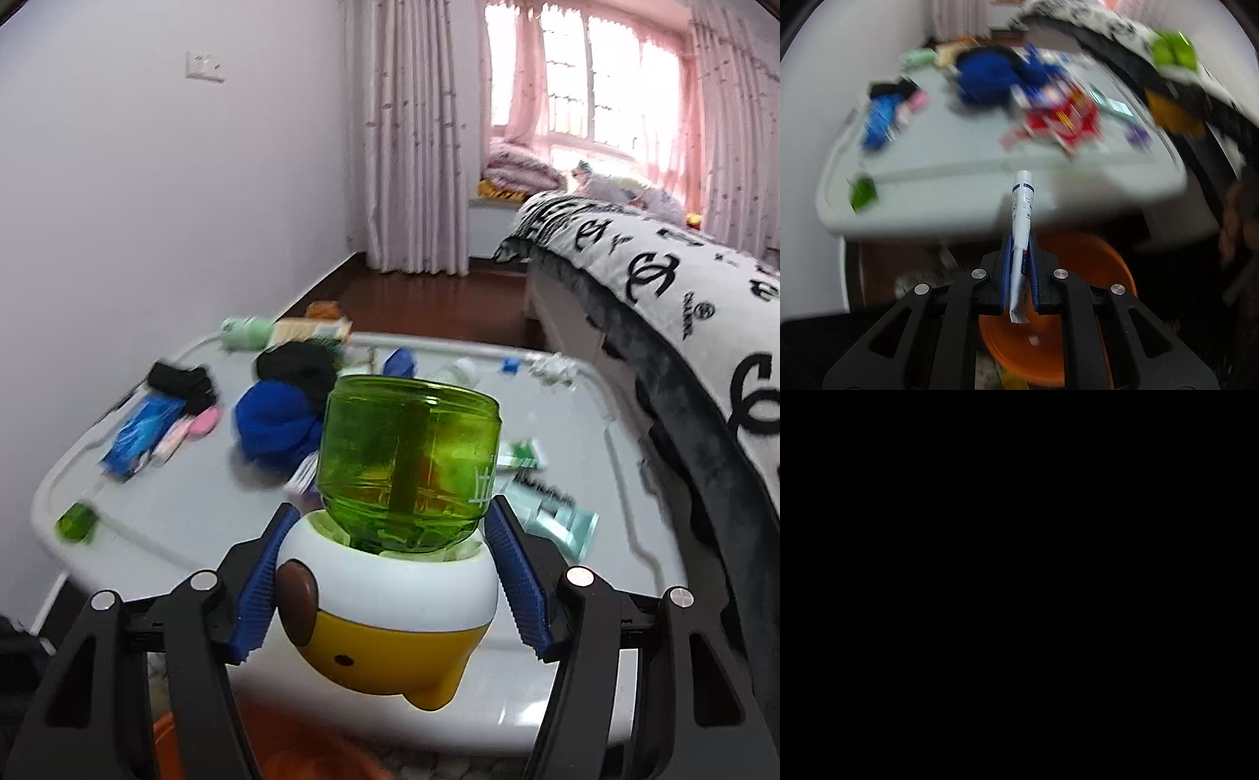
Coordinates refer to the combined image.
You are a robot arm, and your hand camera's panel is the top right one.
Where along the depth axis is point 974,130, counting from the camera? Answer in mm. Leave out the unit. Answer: 221
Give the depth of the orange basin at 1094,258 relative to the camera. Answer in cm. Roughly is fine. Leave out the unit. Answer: 27
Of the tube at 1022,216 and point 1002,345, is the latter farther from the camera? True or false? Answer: true
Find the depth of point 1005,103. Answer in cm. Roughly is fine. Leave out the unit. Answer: 25
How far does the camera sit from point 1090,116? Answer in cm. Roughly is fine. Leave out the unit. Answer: 22
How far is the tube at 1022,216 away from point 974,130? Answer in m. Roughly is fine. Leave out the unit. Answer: 0.15
